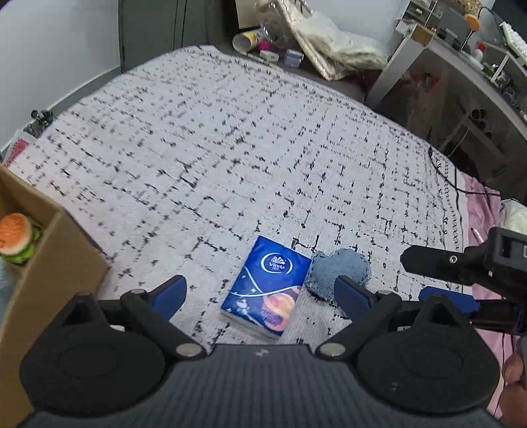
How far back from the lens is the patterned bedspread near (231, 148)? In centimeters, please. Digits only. 28.8
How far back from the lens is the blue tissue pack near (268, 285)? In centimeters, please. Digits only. 18.2
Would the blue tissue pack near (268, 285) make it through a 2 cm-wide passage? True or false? False.
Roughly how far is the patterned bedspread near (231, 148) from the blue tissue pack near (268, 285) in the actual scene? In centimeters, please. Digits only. 17.8
